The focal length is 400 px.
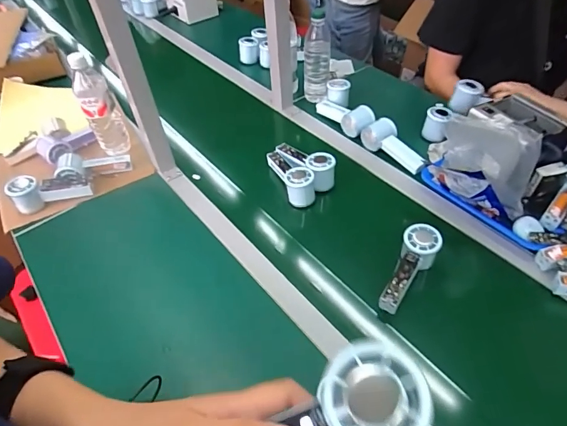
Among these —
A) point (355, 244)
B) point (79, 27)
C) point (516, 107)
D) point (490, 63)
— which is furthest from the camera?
point (79, 27)

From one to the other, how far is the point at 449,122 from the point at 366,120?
0.561 feet

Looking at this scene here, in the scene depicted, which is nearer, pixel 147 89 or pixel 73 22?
pixel 147 89

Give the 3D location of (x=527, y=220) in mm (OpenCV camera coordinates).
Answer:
(416, 13, 676)

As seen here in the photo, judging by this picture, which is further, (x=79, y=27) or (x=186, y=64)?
(x=79, y=27)

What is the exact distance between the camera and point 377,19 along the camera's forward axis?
4.908 ft

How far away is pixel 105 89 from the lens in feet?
2.600

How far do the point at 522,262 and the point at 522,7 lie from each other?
0.650 meters

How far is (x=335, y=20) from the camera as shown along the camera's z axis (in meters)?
1.415

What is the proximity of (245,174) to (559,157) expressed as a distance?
83.9 centimetres

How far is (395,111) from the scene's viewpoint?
1171mm

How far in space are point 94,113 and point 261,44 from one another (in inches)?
20.36

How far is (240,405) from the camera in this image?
0.243 m

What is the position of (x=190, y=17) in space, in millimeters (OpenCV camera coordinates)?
(-328, -689, 1399)

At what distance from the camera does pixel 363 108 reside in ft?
2.850

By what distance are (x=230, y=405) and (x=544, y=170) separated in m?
0.687

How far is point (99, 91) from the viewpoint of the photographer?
0.792m

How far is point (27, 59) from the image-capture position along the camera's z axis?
1061mm

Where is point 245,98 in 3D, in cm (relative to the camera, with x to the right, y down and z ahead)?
(-10.8, -32.8, 113.2)

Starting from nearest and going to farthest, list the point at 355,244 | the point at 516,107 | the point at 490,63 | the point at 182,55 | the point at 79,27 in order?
1. the point at 516,107
2. the point at 355,244
3. the point at 490,63
4. the point at 182,55
5. the point at 79,27

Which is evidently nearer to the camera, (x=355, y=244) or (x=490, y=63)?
(x=355, y=244)

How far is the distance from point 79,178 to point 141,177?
0.396 ft

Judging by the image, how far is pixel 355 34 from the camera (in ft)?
4.819
